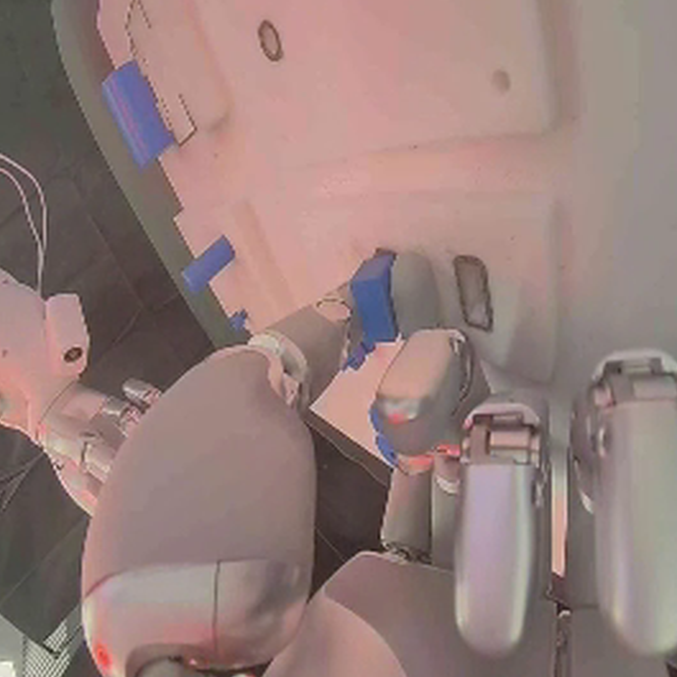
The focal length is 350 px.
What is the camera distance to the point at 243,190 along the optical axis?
8.02 inches

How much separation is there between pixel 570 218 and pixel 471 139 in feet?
0.103

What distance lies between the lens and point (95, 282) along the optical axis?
89.3 centimetres

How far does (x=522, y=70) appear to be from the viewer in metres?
0.059

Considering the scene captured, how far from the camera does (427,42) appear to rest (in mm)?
71

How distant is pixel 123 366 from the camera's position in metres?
0.993

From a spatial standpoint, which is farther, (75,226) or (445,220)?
(75,226)

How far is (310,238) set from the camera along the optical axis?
0.172 metres

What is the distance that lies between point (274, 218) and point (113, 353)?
101.5 centimetres

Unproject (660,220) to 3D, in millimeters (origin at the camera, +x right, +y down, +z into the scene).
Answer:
(72, -23, 56)

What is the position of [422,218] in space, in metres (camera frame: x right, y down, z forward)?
(0.027, -0.031, 0.108)

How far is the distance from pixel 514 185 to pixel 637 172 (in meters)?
0.032

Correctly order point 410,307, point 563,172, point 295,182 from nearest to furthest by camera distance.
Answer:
point 563,172, point 410,307, point 295,182

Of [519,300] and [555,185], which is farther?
[519,300]

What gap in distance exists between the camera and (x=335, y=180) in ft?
0.445

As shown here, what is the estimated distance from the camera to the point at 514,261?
8.9cm

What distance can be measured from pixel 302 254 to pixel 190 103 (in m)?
0.088

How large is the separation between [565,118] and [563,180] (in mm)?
13

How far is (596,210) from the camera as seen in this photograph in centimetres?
6.8

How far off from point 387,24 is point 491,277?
0.212ft

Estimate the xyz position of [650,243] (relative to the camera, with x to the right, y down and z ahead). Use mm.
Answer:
(73, -19, 61)

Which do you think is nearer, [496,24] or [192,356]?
[496,24]

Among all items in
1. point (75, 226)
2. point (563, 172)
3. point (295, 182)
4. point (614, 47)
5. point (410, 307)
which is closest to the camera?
point (614, 47)
